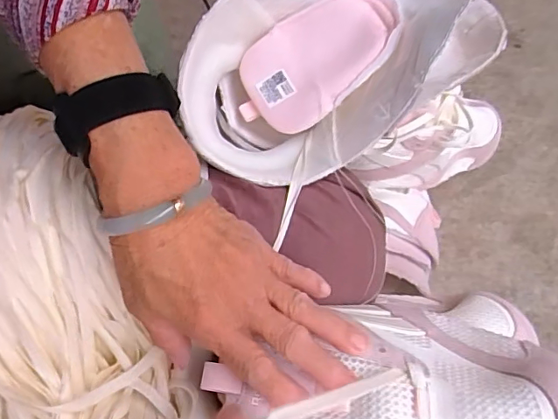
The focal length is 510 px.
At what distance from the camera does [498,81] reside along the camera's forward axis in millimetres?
868

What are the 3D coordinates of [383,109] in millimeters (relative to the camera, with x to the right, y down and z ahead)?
(70, -69, 364)

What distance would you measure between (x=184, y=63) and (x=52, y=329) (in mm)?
208

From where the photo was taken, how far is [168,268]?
0.866 feet

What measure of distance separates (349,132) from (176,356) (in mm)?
199

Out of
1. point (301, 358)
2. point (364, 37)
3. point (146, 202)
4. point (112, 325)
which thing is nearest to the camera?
point (146, 202)

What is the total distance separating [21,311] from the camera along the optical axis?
0.296 m

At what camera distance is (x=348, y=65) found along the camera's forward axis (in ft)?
1.287

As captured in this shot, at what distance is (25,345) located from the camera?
29.5 centimetres

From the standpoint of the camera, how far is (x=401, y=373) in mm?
306

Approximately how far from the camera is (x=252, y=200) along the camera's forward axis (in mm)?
361

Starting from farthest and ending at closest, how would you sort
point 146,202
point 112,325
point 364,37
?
point 364,37, point 112,325, point 146,202

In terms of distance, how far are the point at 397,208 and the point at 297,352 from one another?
322 mm

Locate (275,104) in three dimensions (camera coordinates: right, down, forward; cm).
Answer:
(-0.5, -8.3, 40.5)

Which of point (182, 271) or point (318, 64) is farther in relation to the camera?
point (318, 64)

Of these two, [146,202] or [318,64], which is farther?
[318,64]

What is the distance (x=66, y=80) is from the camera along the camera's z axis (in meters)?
0.249

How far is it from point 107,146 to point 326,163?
0.576 feet

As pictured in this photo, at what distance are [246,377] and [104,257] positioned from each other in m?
0.116

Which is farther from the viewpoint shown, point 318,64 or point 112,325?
point 318,64

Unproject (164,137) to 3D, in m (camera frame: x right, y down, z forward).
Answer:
(-0.061, -0.038, 0.263)

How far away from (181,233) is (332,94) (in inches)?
7.06

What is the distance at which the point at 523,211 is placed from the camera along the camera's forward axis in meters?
0.792
